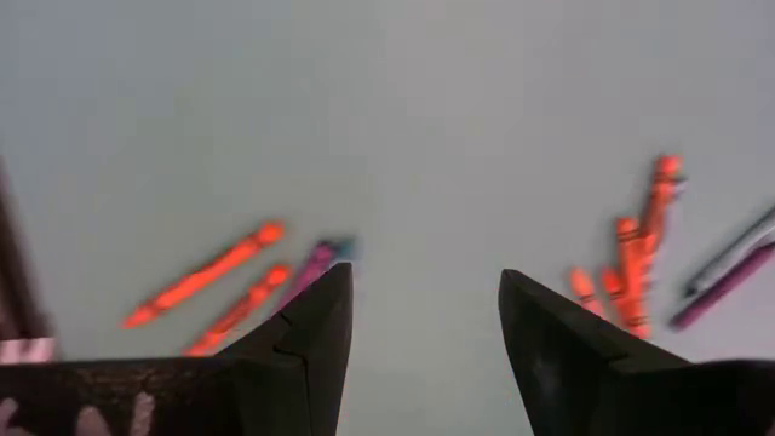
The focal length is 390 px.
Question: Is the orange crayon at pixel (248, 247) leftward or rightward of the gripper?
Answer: Left

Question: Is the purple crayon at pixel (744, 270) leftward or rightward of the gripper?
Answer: Right

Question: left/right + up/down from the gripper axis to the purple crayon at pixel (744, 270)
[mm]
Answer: 223 millimeters to the right, 65 millimeters down

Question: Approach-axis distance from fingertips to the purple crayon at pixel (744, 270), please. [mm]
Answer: Around 134 millimeters

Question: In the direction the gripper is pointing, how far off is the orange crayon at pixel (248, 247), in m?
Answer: Around 0.076 meters

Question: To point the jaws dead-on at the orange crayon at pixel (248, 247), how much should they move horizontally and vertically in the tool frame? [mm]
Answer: 79 millimeters to the left, 22 millimeters down

